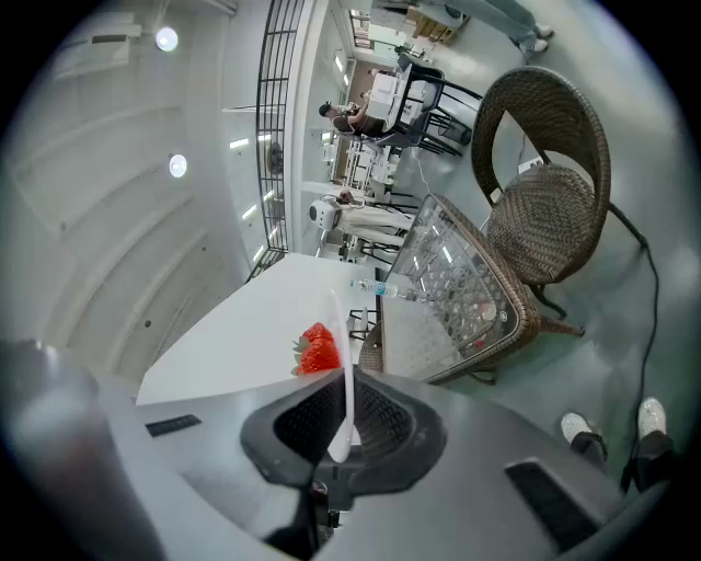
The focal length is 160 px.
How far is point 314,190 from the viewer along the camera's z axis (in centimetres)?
377.4

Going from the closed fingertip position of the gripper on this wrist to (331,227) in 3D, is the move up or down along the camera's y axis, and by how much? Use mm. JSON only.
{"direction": "up", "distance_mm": 677}

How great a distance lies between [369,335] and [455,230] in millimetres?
873

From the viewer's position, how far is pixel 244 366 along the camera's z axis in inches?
66.79

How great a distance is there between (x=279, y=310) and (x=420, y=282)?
2.26 meters

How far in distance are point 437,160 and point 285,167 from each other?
328.7 centimetres

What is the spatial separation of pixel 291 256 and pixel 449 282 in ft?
10.53

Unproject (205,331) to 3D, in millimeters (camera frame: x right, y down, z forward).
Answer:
(-2054, 679, 1840)

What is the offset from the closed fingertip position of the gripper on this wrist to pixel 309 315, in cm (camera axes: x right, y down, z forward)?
(-61.4, 42.0, 229.2)

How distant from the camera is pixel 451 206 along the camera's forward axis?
0.43 metres

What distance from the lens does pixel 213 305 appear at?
190.37 inches

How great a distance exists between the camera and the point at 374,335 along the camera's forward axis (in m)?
1.08

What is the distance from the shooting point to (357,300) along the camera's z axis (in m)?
2.76

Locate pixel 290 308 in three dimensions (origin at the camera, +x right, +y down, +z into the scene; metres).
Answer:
(-0.913, 0.381, 2.407)

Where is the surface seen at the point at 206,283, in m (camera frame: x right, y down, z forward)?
(-4.729, -0.003, 4.403)

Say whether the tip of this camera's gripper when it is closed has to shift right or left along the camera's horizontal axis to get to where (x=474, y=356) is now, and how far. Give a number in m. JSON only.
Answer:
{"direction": "right", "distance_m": 0.239}

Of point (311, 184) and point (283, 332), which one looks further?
point (311, 184)

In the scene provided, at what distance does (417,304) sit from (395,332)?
0.618 ft

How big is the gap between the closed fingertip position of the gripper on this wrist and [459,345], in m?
0.33

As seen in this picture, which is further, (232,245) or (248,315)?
(232,245)

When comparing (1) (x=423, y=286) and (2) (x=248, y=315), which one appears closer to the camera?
(1) (x=423, y=286)

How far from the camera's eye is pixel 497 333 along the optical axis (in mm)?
223

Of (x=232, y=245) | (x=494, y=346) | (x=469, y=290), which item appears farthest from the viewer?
(x=232, y=245)

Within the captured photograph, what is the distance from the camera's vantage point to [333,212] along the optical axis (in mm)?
1667

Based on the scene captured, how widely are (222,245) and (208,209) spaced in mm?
1343

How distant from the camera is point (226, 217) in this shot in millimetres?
4500

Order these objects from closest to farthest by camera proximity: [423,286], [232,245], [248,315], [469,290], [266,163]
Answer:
[469,290], [423,286], [248,315], [266,163], [232,245]
